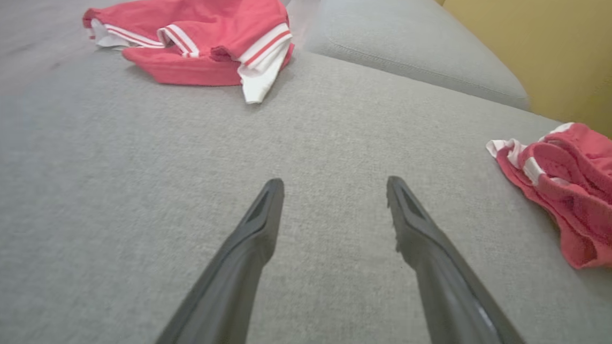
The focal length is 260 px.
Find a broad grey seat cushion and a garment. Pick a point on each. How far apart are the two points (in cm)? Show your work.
Broad grey seat cushion: at (135, 160), depth: about 17.4 cm
Garment: at (206, 35), depth: about 27.8 cm
Gap across the image: about 13.6 cm
Depth gap = 27.8 - 17.4 = 10.4 cm
Total distance = sqrt(gap across the image^2 + depth gap^2) = sqrt(13.6^2 + 10.4^2) = 17.1 cm
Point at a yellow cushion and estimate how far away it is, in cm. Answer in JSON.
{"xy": [572, 16], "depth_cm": 60.2}
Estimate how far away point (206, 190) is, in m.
0.169
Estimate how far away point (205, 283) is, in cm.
6.1
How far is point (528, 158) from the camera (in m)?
0.221
